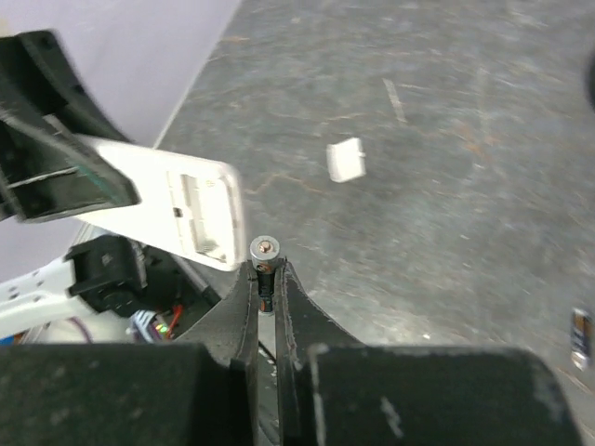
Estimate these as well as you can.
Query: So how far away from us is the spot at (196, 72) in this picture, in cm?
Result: 68.6
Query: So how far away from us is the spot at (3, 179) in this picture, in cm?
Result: 20.9
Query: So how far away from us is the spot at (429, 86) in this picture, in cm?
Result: 43.6
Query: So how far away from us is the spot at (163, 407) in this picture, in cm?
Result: 3.0
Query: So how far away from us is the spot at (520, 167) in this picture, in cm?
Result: 36.8
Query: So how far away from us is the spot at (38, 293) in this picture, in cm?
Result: 42.6
